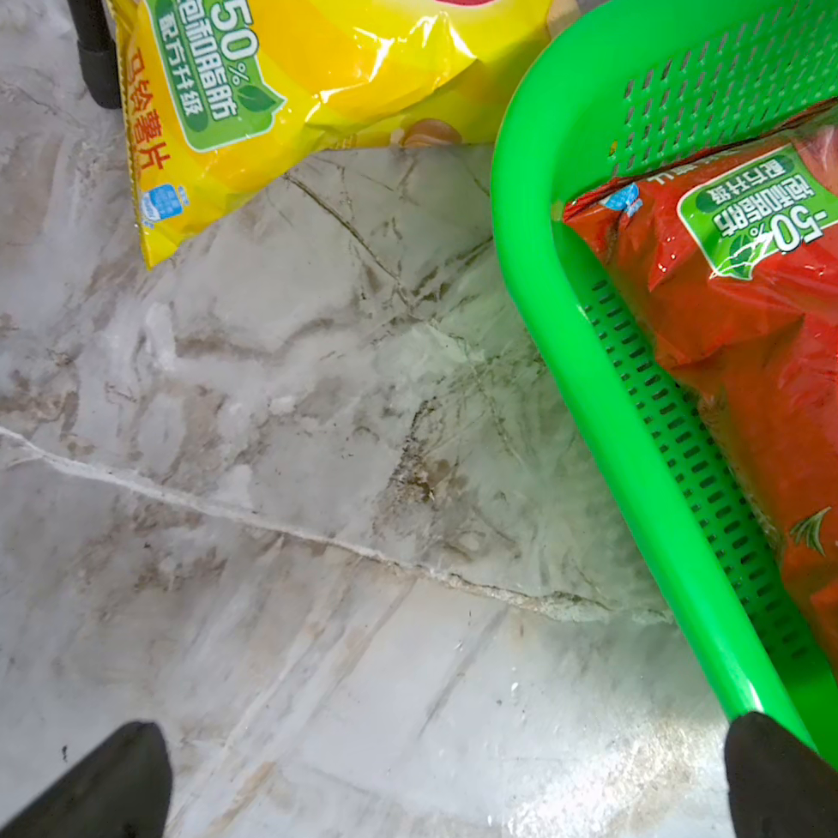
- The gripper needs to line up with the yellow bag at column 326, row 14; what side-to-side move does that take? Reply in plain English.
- Around 3.9 cm left.
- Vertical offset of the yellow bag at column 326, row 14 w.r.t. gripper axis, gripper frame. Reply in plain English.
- 11.4 cm up in the wrist view.
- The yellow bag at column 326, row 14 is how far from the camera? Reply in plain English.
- Looks like 19.0 cm.
